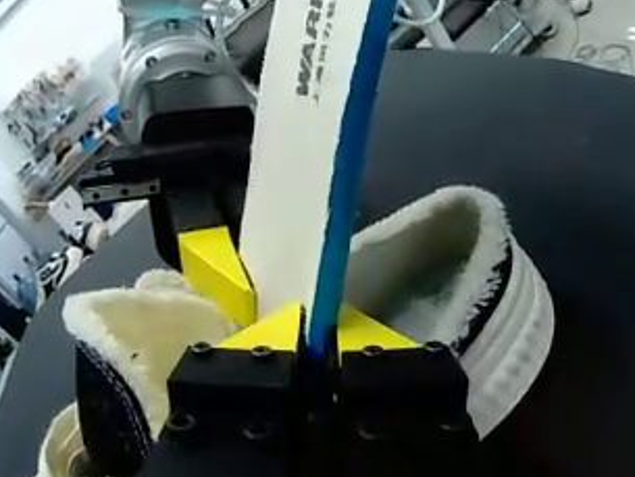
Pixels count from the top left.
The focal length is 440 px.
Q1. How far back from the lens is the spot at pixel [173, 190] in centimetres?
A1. 20 cm.

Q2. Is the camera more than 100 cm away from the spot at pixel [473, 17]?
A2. Yes.

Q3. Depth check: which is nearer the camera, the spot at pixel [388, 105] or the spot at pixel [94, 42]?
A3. The spot at pixel [388, 105].

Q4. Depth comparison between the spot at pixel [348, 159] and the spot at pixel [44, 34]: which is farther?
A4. The spot at pixel [44, 34].

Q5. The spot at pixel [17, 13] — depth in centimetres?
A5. 335 cm.

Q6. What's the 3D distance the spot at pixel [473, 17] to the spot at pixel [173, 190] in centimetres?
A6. 163 cm.

